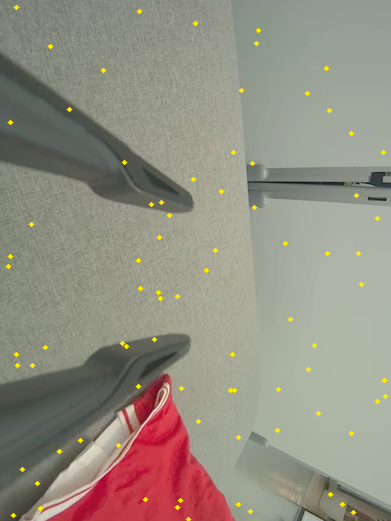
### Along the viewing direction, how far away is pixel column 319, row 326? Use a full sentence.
Seen from the camera, pixel column 319, row 326 lies at a depth of 829 millimeters.

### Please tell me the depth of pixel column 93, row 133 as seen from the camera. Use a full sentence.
The photo places pixel column 93, row 133 at a depth of 67 millimeters.

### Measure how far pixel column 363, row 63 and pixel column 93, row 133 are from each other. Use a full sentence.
The straight-line distance between pixel column 363, row 63 and pixel column 93, row 133 is 658 millimeters.

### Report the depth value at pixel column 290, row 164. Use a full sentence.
The camera sees pixel column 290, row 164 at a depth of 699 millimeters.

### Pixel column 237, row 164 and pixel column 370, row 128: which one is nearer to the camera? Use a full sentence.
Of pixel column 237, row 164 and pixel column 370, row 128, the camera is closer to pixel column 237, row 164.

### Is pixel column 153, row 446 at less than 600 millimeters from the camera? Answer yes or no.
yes

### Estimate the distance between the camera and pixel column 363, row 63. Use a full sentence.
The estimated depth of pixel column 363, row 63 from the camera is 536 millimeters.

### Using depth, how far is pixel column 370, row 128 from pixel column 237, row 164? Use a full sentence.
Between pixel column 370, row 128 and pixel column 237, row 164, the distance is 362 millimeters.

